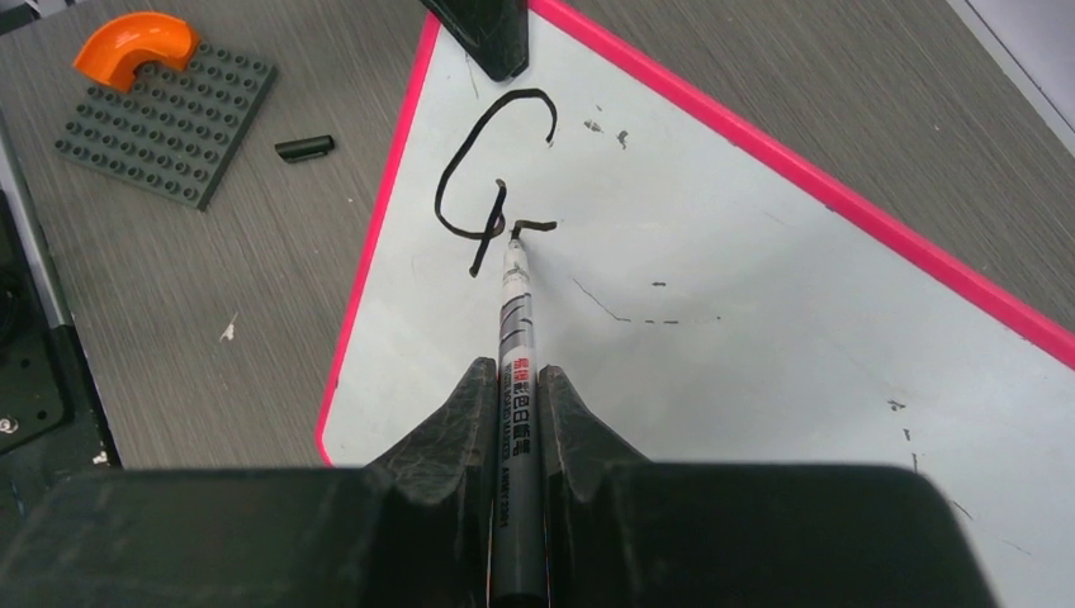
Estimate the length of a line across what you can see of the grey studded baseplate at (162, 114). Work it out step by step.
Physical size ≈ 12.2 cm
Edges: (127, 181), (201, 42)
Size in the image = √((201 − 127)² + (181 − 42)²) = 157 px
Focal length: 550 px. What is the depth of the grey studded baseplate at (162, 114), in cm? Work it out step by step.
Depth = focal length × physical size ÷ size in the image = 550 × 12.2 ÷ 157 = 42.7 cm
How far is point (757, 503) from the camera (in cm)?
3.3
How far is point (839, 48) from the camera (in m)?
0.421
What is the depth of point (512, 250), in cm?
18.8
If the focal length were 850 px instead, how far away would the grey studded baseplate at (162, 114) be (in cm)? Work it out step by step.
Depth = focal length × physical size ÷ size in the image = 850 × 12.2 ÷ 157 = 66.1 cm
